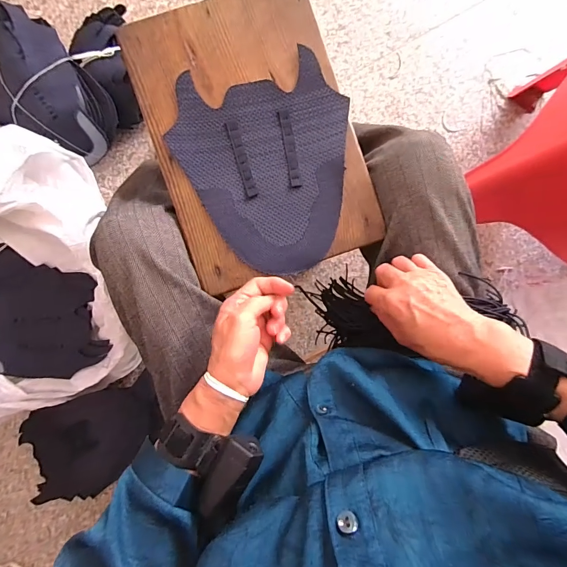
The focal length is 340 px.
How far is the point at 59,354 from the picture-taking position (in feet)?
2.215

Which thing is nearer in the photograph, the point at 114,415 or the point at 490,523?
the point at 490,523

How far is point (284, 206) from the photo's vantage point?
0.403m

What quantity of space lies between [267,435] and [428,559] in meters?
0.185

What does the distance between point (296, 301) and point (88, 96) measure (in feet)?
1.977

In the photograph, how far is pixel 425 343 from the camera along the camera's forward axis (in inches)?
12.86

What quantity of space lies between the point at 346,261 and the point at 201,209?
0.494 m

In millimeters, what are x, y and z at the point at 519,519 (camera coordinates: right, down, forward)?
(124, 123, 178)

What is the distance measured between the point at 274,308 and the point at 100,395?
24.32 inches

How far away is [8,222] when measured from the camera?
1.901ft

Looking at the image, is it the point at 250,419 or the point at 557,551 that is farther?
the point at 250,419

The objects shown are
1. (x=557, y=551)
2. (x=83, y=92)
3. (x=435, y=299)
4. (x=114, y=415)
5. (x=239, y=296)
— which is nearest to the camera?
(x=557, y=551)

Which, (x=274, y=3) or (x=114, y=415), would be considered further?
(x=114, y=415)

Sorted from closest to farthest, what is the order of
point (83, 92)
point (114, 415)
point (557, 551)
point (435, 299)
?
point (557, 551) → point (435, 299) → point (83, 92) → point (114, 415)

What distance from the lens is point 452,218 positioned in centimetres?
37.4

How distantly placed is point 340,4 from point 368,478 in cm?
100.1

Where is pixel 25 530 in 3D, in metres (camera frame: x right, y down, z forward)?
(-0.617, 0.592, 0.816)

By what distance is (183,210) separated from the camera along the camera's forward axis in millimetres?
403

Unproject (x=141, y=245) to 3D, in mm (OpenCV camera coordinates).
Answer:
(-153, -41, 367)

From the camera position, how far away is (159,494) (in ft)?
0.955

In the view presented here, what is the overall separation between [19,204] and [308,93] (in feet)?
1.617

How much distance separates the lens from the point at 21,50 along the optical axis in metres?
0.621

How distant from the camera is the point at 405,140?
38.4 cm
